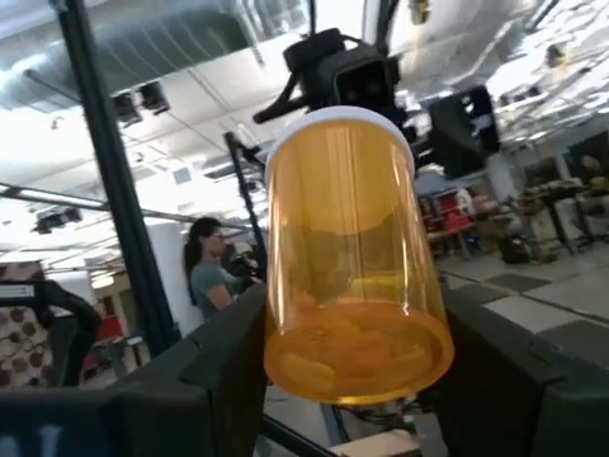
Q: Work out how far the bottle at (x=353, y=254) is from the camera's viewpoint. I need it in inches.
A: Approximately 4 inches.
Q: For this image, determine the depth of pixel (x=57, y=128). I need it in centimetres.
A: Approximately 307 centimetres.
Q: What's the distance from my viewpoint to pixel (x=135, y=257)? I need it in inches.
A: Approximately 23 inches.
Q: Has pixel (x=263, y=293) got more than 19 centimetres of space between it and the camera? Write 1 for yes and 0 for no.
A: 0
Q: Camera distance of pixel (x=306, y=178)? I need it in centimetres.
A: Approximately 11 centimetres.
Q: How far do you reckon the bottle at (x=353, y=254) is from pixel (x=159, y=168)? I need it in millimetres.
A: Approximately 4607 millimetres.
